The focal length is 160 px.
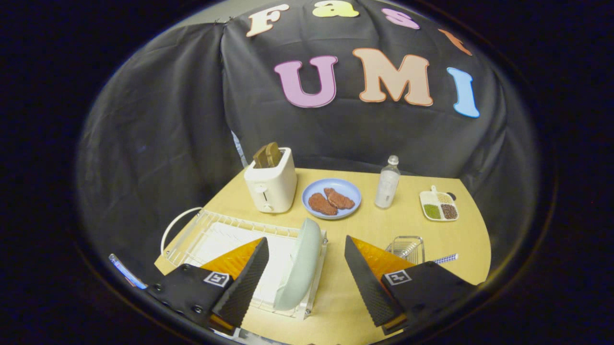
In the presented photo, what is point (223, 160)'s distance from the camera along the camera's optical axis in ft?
2.653

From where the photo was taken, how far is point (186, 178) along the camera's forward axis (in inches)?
24.02

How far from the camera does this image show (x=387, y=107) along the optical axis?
0.582 metres

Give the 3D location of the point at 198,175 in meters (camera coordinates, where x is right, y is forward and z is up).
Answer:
(-0.592, 0.673, 0.022)

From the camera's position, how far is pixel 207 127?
0.667 metres

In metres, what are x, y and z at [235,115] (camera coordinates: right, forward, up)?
(-0.439, 0.768, 0.421)

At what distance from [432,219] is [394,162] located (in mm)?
262

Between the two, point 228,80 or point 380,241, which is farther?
point 228,80

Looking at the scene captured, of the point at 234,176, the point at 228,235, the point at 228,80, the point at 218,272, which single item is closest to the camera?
the point at 218,272

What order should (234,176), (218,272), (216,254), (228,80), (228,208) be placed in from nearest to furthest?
(218,272)
(216,254)
(228,208)
(228,80)
(234,176)

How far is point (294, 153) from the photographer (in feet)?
2.909

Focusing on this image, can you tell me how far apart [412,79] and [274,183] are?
29.95 inches

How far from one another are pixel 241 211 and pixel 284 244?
246 millimetres

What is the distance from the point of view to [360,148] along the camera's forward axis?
76.1 centimetres

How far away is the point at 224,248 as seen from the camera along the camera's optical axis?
0.375 metres

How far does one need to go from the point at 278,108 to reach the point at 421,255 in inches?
36.14

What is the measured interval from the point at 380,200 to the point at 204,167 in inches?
33.05

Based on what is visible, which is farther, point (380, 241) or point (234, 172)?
point (234, 172)

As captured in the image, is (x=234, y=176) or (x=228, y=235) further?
(x=234, y=176)

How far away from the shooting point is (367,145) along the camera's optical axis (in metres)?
0.738

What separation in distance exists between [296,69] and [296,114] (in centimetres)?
28.2

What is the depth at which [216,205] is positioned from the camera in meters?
0.563

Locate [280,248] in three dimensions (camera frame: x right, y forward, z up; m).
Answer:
(-0.083, 0.381, -0.216)
